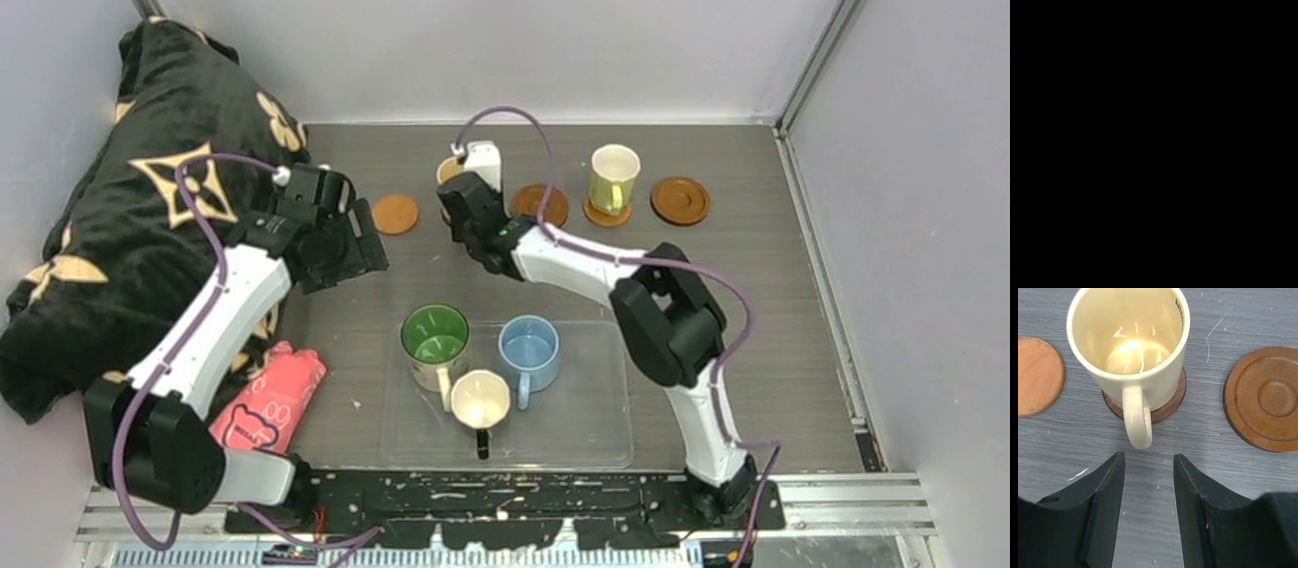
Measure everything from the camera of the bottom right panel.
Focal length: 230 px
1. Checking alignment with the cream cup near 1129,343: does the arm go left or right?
Left
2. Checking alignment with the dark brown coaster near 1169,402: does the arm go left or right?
Right
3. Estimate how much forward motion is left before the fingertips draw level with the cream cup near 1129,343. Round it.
Approx. 13 centimeters
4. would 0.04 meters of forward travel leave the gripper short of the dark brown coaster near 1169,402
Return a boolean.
True
